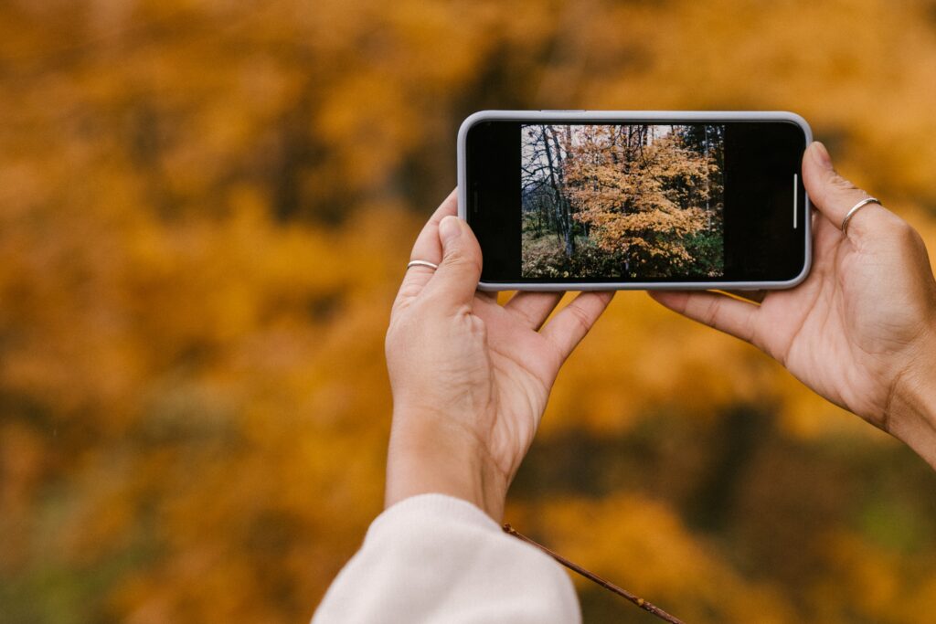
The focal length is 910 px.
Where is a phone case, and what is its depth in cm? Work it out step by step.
Position in the image: (634, 119)
Edges: (458, 155), (809, 220)
Apparent span = sqrt((809 - 458)^2 + (220 - 155)^2) = 357 px
Real span: about 15.1 cm
Depth = focal length * real span / apparent span = 910 * 15.1 / 357 = 38.5 cm
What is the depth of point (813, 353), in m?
0.396
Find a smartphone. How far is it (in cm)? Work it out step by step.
Position in the image: (634, 197)
Edges: (461, 192), (809, 206)
Apparent span = sqrt((809 - 461)^2 + (206 - 192)^2) = 348 px
Real span: about 14.9 cm
Depth = focal length * real span / apparent span = 910 * 14.9 / 348 = 39.0 cm
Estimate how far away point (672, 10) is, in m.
0.525
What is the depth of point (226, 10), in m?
0.507
